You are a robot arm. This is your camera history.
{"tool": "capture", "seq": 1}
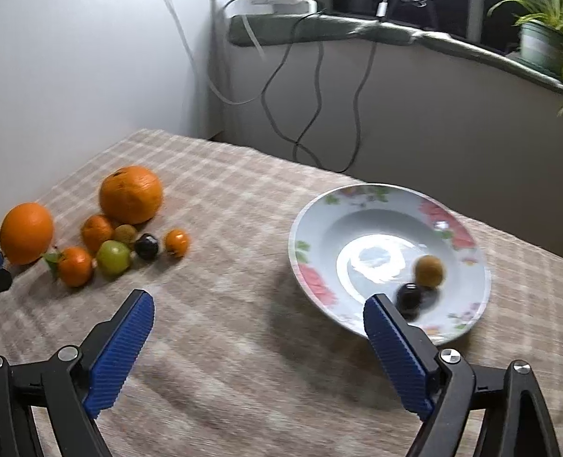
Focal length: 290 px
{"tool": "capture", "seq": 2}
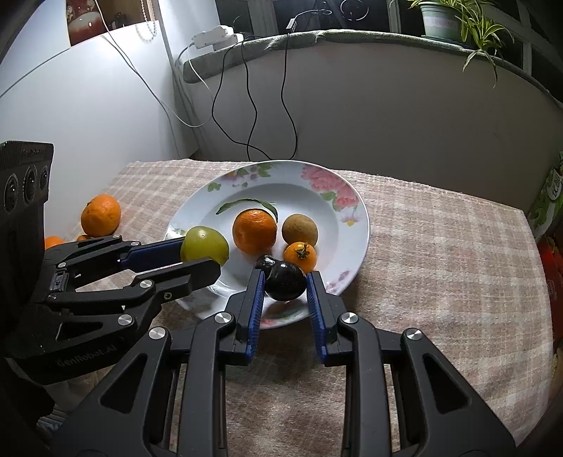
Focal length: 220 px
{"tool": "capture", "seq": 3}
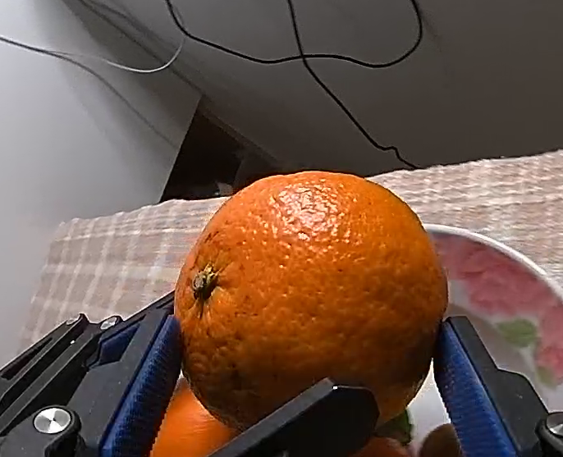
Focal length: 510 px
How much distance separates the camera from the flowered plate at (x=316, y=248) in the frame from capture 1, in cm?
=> 23.6 cm
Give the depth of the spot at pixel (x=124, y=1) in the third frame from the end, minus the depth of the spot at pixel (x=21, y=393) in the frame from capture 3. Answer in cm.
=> 18.7 cm
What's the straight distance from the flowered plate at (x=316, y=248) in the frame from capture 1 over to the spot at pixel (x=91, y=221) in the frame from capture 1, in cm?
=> 21.7 cm
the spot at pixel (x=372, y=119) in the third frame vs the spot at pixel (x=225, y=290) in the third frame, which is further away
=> the spot at pixel (x=372, y=119) in the third frame
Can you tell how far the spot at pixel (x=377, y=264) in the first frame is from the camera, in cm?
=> 24.4 cm
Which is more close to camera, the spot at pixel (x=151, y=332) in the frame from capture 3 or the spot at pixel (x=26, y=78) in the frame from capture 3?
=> the spot at pixel (x=151, y=332) in the frame from capture 3
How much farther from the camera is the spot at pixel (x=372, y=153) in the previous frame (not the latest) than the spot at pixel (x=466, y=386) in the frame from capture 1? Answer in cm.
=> 43.7 cm
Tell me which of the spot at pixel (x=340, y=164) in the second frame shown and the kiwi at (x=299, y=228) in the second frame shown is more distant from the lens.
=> the spot at pixel (x=340, y=164) in the second frame shown
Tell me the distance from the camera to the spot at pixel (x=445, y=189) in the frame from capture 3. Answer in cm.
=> 21.6 cm
